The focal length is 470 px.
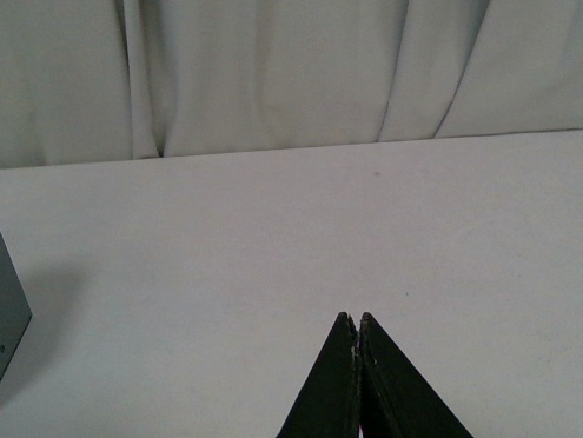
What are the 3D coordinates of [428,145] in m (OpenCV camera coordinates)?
(0.191, -0.103, 0.650)

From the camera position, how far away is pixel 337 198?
20.21 inches

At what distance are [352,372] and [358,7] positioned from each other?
0.525 metres

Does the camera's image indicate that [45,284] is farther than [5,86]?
No

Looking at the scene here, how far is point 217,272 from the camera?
39.8 cm

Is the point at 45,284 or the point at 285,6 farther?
the point at 285,6

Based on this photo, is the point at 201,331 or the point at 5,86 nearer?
the point at 201,331

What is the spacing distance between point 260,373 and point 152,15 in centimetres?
39.5

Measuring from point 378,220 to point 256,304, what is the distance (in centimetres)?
17.0

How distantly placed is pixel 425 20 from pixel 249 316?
0.398m

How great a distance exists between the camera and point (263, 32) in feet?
1.728

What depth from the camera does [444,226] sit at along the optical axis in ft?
1.511

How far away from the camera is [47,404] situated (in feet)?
0.935

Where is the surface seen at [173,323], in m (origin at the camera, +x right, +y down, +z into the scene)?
(-0.086, 0.076, 0.345)

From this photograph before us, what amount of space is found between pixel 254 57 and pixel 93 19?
0.563 feet

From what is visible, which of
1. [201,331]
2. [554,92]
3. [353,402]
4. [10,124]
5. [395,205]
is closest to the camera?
[353,402]

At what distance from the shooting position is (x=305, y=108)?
59.9 cm

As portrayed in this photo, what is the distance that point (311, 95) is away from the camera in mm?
587

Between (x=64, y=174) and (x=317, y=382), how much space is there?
1.884 ft

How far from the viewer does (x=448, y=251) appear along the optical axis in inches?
16.66

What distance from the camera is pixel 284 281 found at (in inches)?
15.16

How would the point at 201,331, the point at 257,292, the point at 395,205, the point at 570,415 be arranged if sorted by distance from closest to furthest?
the point at 570,415
the point at 201,331
the point at 257,292
the point at 395,205

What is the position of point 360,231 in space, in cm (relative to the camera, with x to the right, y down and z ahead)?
(6.7, 1.2, 45.3)
